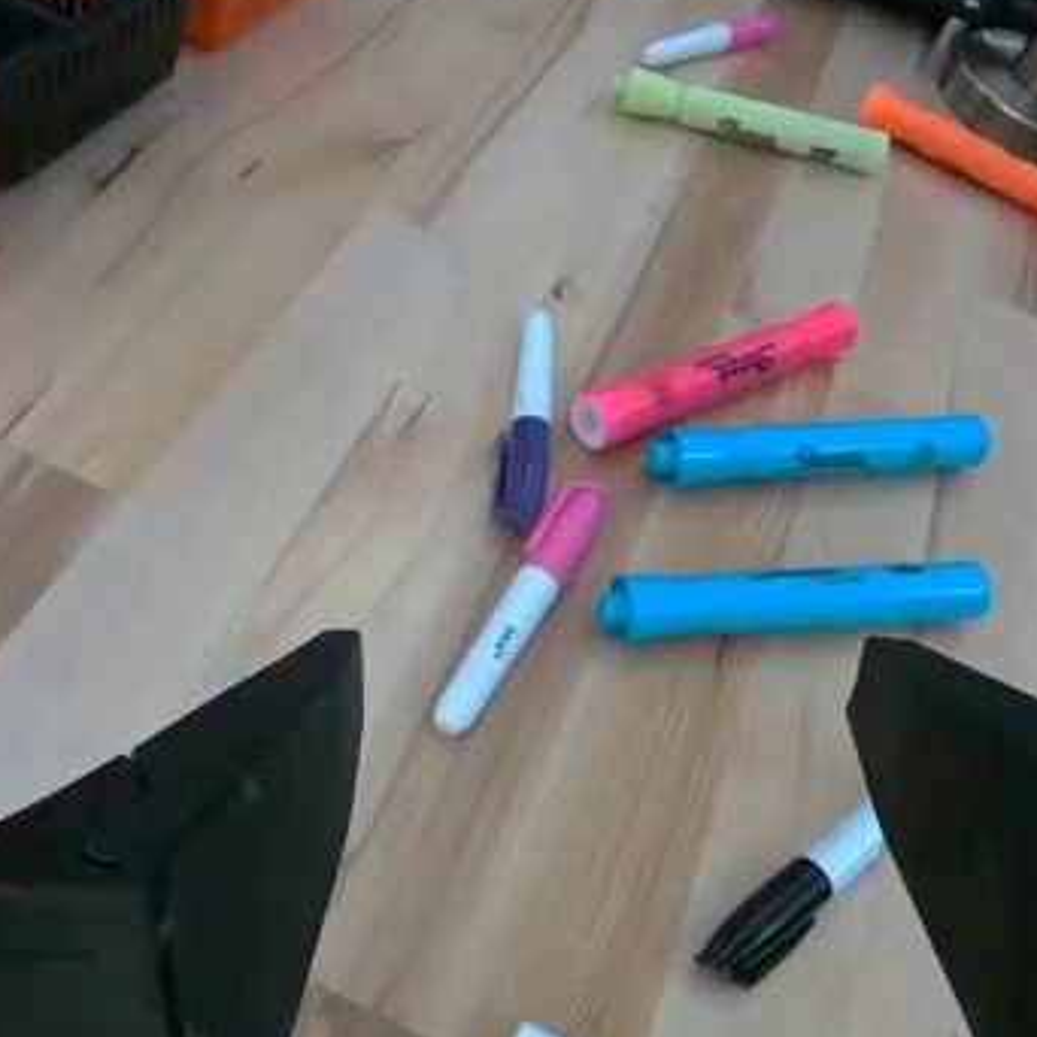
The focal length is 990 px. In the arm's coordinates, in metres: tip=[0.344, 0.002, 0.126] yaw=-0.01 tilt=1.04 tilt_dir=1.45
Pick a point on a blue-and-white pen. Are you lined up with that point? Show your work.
Blue-and-white pen: at (523, 483)
Going straight down, the gripper lands at: (457, 983)
Offset right in the picture ≈ 0.012 m
Offset up in the picture ≈ 0.131 m
Picture right, in the arm's axes = (cos(yaw), sin(yaw)) = (cos(-0.01), sin(-0.01)) = (1.000, -0.010)
Picture up, in the arm's axes = (-sin(yaw), cos(yaw)) = (0.010, 1.000)
Move = offset right × picture right + offset up × picture up = 0.012 × (1.000, -0.010) + 0.131 × (0.010, 1.000) = (0.013, 0.131) m
Goal = tip + move = (0.344, 0.002) + (0.013, 0.131) = (0.357, 0.133) m
Length of the move = √(0.013² + 0.131²) = 0.132 m
Lined up (within 0.02 m)? 0.132 ≥ 0.02, so no
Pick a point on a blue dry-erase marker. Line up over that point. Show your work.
Blue dry-erase marker: at (871, 595)
Going straight down, the gripper lands at: (457, 983)
Offset right in the picture ≈ 0.113 m
Offset up in the picture ≈ 0.103 m
Picture right, in the arm's axes = (cos(yaw), sin(yaw)) = (cos(-0.01), sin(-0.01)) = (1.000, -0.010)
Picture up, in the arm's axes = (-sin(yaw), cos(yaw)) = (0.010, 1.000)
Move = offset right × picture right + offset up × picture up = 0.113 × (1.000, -0.010) + 0.103 × (0.010, 1.000) = (0.114, 0.102) m
Goal = tip + move = (0.344, 0.002) + (0.114, 0.102) = (0.458, 0.104) m
Length of the move = √(0.114² + 0.102²) = 0.153 m
Lined up before moving (within 0.02 m)? 0.153 ≥ 0.02, so no
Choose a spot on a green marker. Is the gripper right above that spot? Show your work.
Green marker: at (756, 122)
Going straight down, the gripper lands at: (457, 983)
Offset right in the picture ≈ 0.112 m
Offset up in the picture ≈ 0.340 m
Picture right, in the arm's axes = (cos(yaw), sin(yaw)) = (cos(-0.01), sin(-0.01)) = (1.000, -0.010)
Picture up, in the arm's axes = (-sin(yaw), cos(yaw)) = (0.010, 1.000)
Move = offset right × picture right + offset up × picture up = 0.112 × (1.000, -0.010) + 0.340 × (0.010, 1.000) = (0.115, 0.339) m
Goal = tip + move = (0.344, 0.002) + (0.115, 0.339) = (0.459, 0.341) m
Length of the move = √(0.115² + 0.339²) = 0.358 m
Lined up (within 0.02 m)? 0.358 ≥ 0.02, so no
